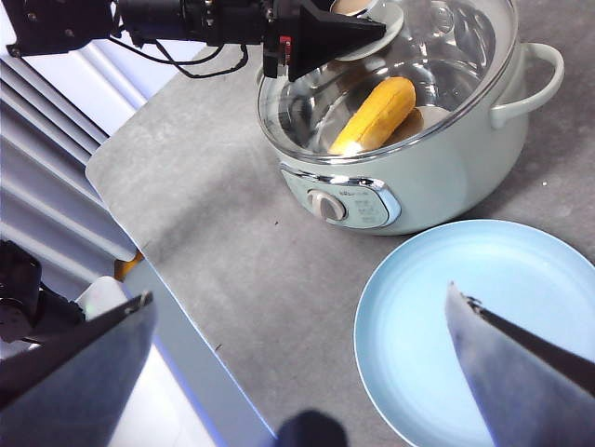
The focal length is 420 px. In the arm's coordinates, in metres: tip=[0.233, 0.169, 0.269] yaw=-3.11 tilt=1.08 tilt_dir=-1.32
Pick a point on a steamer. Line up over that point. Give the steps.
Steamer: pixel (423, 177)
Going straight down, the gripper lands: below the image
Offset right in the image ≈ 0.045 m
Offset up in the image ≈ 0.180 m
Image right, in the arm's axes = (cos(yaw), sin(yaw)) = (cos(-3.11), sin(-3.11)) = (-1.000, -0.032)
Image up, in the arm's axes = (-sin(yaw), cos(yaw)) = (0.032, -1.000)
Move = offset right * image right + offset up * image up = 0.045 * (-1.000, -0.032) + 0.180 * (0.032, -1.000) = (-0.039, -0.181) m
New position = tip + move = (0.233, 0.169) + (-0.039, -0.181) = (0.194, -0.012) m
Length of the move = sqrt((-0.039)^2 + (-0.181)^2) = 0.185 m
Lined up to begin with (within 0.02 m)? 0.185 >= 0.02, so no
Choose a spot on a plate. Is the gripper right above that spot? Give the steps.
Plate: pixel (418, 317)
Going straight down, the gripper lands: below the image
Offset right in the image ≈ 0.013 m
Offset up in the image ≈ 0.106 m
Image right, in the arm's axes = (cos(yaw), sin(yaw)) = (cos(-3.11), sin(-3.11)) = (-1.000, -0.032)
Image up, in the arm's axes = (-sin(yaw), cos(yaw)) = (0.032, -1.000)
Move = offset right * image right + offset up * image up = 0.013 * (-1.000, -0.032) + 0.106 * (0.032, -1.000) = (-0.010, -0.106) m
New position = tip + move = (0.233, 0.169) + (-0.010, -0.106) = (0.223, 0.063) m
Length of the move = sqrt((-0.010)^2 + (-0.106)^2) = 0.106 m
Lined up (within 0.02 m)? 0.106 >= 0.02, so no
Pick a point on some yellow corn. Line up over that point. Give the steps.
Yellow corn: pixel (376, 114)
Going straight down, the gripper lands: below the image
Offset right in the image ≈ 0.014 m
Offset up in the image ≈ 0.285 m
Image right, in the arm's axes = (cos(yaw), sin(yaw)) = (cos(-3.11), sin(-3.11)) = (-1.000, -0.032)
Image up, in the arm's axes = (-sin(yaw), cos(yaw)) = (0.032, -1.000)
Move = offset right * image right + offset up * image up = 0.014 * (-1.000, -0.032) + 0.285 * (0.032, -1.000) = (-0.005, -0.285) m
New position = tip + move = (0.233, 0.169) + (-0.005, -0.285) = (0.228, -0.116) m
Length of the move = sqrt((-0.005)^2 + (-0.285)^2) = 0.285 m
Lined up to begin with (within 0.02 m)? 0.285 >= 0.02, so no
